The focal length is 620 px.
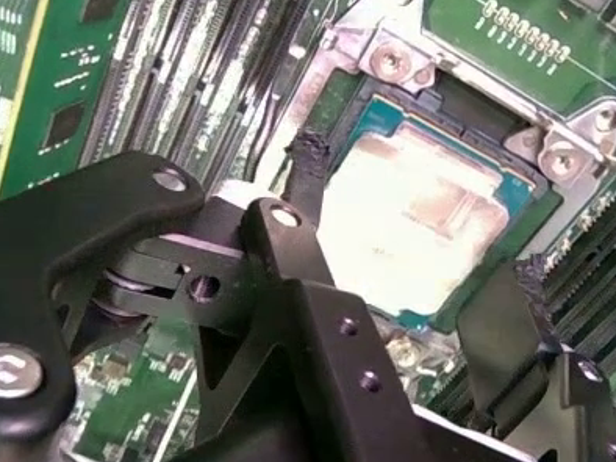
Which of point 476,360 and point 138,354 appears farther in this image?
point 138,354

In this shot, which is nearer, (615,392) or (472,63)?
(472,63)

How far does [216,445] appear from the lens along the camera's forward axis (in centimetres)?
6.8

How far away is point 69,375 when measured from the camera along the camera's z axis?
0.065 metres

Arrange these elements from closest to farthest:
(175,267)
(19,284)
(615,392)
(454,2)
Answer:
(19,284)
(175,267)
(454,2)
(615,392)

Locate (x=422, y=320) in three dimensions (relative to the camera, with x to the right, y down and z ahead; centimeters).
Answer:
(3.2, 2.5, 16.8)

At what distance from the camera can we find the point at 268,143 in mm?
152

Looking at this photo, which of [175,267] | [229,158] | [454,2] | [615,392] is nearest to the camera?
[175,267]

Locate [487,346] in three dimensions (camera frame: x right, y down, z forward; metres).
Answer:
(0.039, 0.025, 0.133)

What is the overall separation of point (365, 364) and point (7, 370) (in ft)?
0.133

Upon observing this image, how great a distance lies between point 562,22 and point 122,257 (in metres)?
0.102

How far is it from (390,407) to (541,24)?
97 mm

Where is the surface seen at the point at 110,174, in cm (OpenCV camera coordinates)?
(-3.1, -0.9, 10.0)

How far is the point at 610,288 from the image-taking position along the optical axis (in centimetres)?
16.2

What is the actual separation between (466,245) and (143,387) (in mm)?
116

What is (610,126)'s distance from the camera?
14.2 cm

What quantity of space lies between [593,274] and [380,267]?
0.188ft

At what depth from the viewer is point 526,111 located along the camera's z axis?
0.439ft

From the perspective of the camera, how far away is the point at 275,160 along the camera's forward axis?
0.506ft

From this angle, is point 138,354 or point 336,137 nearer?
point 336,137

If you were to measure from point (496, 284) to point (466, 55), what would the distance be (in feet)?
0.172

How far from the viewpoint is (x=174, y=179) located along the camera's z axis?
10.7cm

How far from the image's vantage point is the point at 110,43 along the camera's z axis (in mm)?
138
